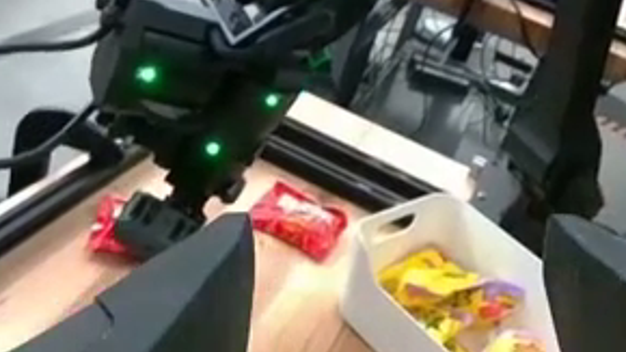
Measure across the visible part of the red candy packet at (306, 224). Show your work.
Real span ≈ 8.1 cm
Opposite edges: (259, 201), (337, 239)
Span in the image = √((337 - 259)² + (239 - 201)²) = 87 px
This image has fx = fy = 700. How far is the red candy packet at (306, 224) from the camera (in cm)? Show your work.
Depth = focal length × real span / span in the image = 700 × 8.1 / 87 = 65.2 cm
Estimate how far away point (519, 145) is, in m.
0.659
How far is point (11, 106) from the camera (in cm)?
222.4
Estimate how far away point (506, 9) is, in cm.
164.4
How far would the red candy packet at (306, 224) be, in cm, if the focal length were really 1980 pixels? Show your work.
Depth = focal length × real span / span in the image = 1980 × 8.1 / 87 = 184.3 cm
